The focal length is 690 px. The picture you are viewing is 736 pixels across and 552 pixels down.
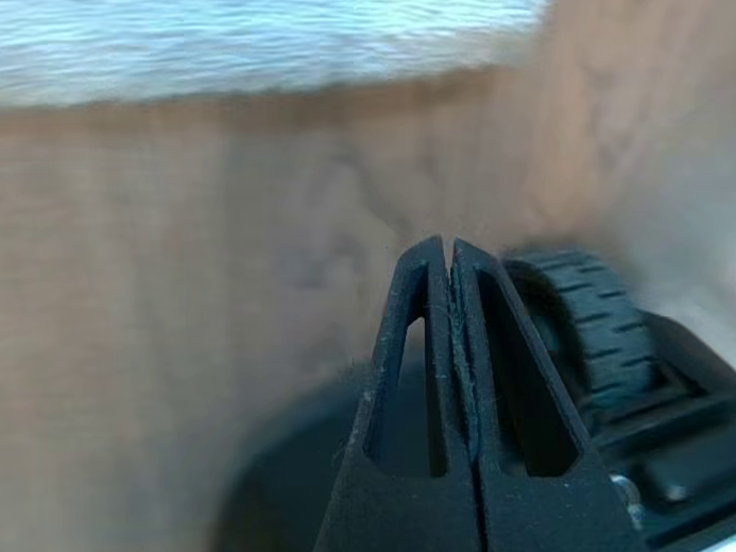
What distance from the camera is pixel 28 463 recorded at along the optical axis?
1.634 feet

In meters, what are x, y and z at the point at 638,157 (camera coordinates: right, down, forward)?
(0.209, -0.091, 0.523)

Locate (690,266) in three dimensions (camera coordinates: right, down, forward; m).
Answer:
(0.331, -0.009, 0.690)

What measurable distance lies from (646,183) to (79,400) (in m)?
0.463

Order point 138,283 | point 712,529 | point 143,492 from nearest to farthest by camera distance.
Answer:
1. point 712,529
2. point 138,283
3. point 143,492

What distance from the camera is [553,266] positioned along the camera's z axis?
468 millimetres

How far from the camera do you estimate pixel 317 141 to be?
0.394 m

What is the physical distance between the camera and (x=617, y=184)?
53.7 centimetres

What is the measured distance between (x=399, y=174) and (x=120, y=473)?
335 millimetres

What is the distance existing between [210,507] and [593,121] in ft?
1.598

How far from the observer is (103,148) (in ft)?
1.126

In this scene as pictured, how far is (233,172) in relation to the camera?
385 millimetres

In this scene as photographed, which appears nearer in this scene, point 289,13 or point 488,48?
point 289,13

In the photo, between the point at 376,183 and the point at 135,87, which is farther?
the point at 376,183

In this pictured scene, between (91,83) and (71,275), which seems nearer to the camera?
(91,83)

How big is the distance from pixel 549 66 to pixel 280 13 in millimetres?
185

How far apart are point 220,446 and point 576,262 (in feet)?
1.086

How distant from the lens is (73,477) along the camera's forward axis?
0.530 m

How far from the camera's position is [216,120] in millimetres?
358

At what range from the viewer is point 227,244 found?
424 mm

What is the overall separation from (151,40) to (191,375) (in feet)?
0.879

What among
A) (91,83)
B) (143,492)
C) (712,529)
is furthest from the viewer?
(143,492)

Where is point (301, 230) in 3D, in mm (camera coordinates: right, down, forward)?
(-43, -28, 442)
